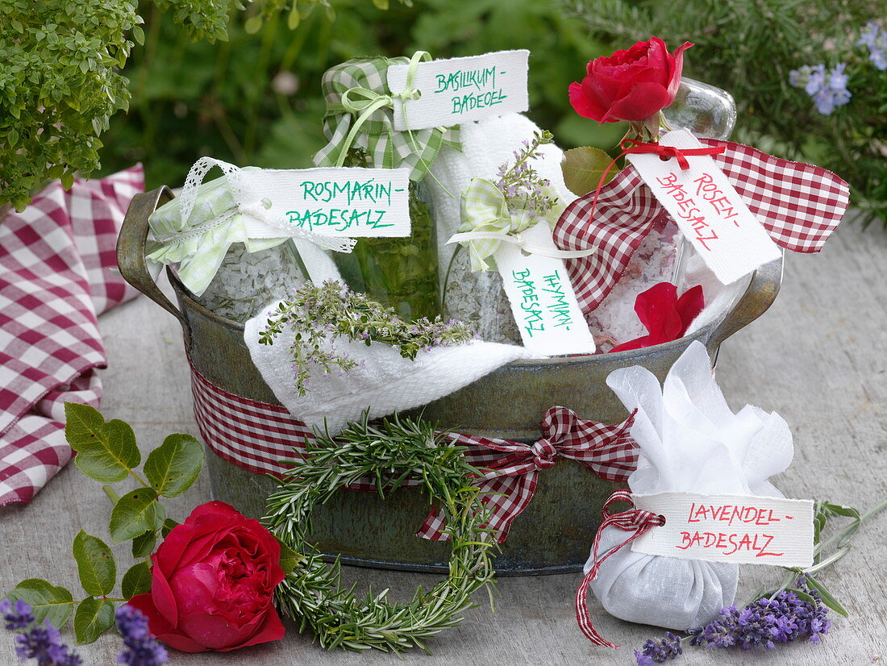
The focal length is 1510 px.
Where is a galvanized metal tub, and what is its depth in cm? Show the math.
Position in the image: (458, 410)
Opposite edges: (122, 272), (713, 357)
Size in the image = √((713 - 122)² + (357 - 272)²) = 597 px
Real size ≈ 34.2 cm
Depth = focal length · real size / size in the image = 1510 · 34.2 / 597 = 86.5 cm
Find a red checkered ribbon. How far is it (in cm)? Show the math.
Position in the image: (496, 456)
Opposite edges: (197, 425), (635, 468)
Size in the image = √((635 - 197)² + (468 - 425)²) = 440 px
Real size ≈ 24.7 cm
Depth = focal length · real size / size in the image = 1510 · 24.7 / 440 = 84.8 cm
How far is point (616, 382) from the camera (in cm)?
80.9
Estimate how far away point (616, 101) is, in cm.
84.3
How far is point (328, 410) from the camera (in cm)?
82.3
